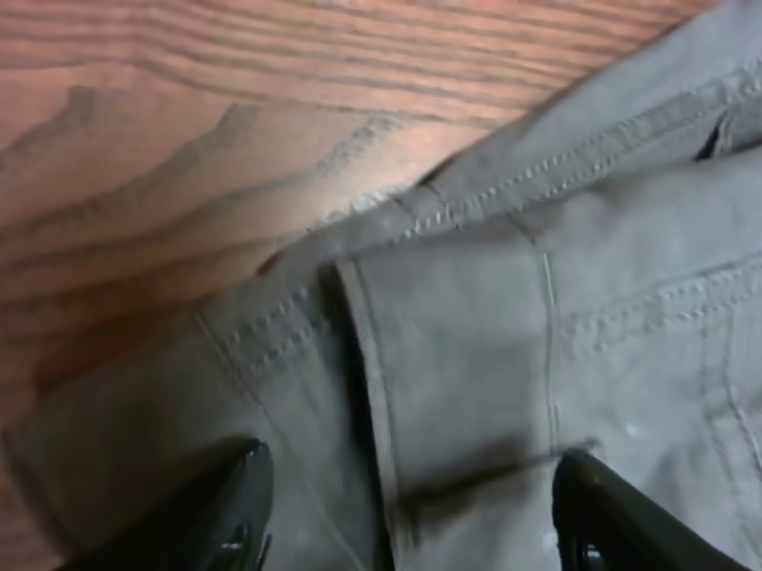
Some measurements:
If we only count the gripper's forward direction, how far is the grey waistband at pixel (545, 318) from the fingertips? Roughly is fine.
0.03 m.
If the gripper were to line up with the grey waistband at pixel (545, 318), would it shift left or right?
Right.
